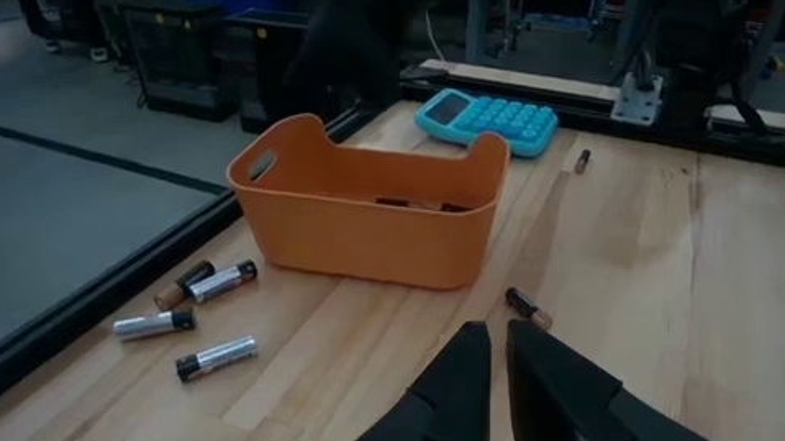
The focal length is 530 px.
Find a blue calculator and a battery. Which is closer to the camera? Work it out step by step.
Blue calculator: pixel (456, 115), depth ≈ 63.6 cm
Battery: pixel (197, 364), depth ≈ 33.0 cm
Depths: 33.0 < 63.6
Closer to the camera: battery
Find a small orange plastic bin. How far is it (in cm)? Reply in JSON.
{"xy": [325, 227], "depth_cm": 38.0}
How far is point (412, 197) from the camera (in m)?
0.490
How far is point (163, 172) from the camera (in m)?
2.269
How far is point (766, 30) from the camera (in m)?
2.703
